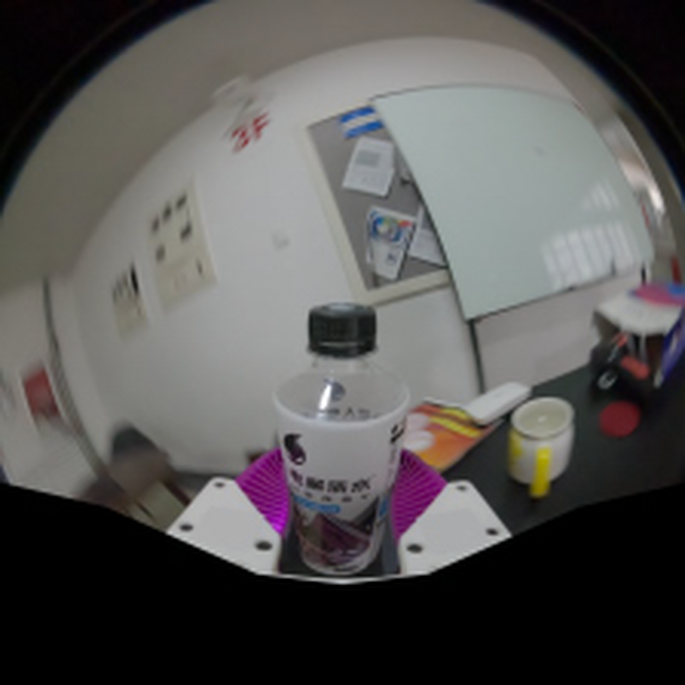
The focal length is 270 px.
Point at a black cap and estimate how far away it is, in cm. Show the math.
Position in the image: (340, 328)
Opposite edges: (310, 330), (374, 330)
Apparent size = 374 - 310 = 64 px
Real size: about 2.4 cm
Distance from the camera = focal length * real size / apparent size = 270 * 2.4 / 64 = 10.1 cm
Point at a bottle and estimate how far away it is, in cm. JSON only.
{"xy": [340, 444], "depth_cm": 9.1}
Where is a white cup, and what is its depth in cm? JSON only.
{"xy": [542, 426], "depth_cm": 24.3}
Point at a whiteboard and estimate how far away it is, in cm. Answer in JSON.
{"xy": [521, 191], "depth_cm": 60.0}
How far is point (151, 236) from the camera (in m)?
1.405
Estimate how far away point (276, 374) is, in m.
1.410
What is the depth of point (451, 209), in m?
0.678
